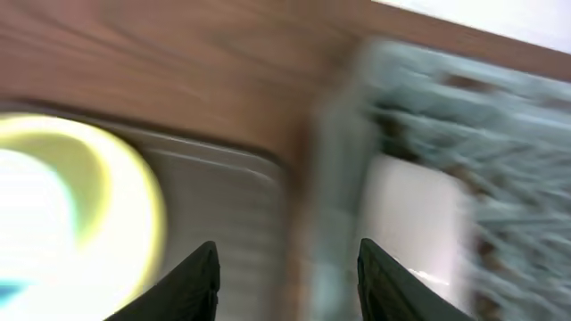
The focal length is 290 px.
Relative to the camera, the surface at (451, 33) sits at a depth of 36 cm.
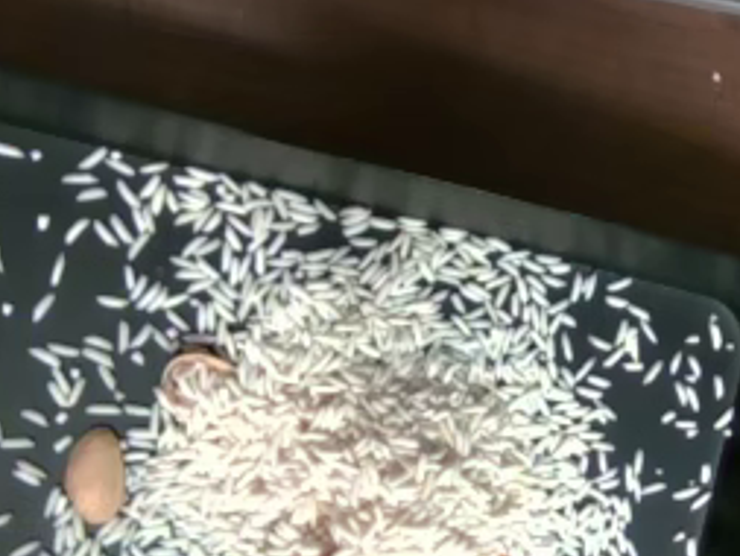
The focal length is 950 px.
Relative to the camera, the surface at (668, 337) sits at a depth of 23 cm.
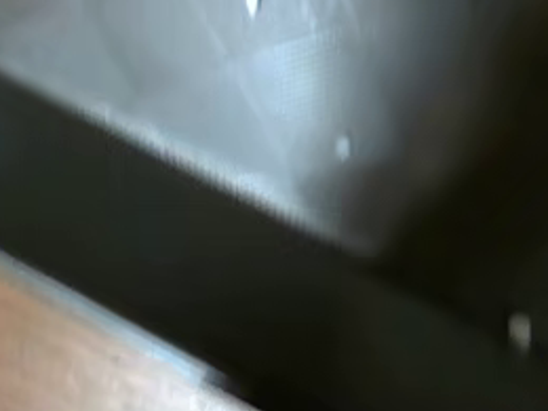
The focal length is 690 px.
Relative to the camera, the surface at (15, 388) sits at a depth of 13 cm.
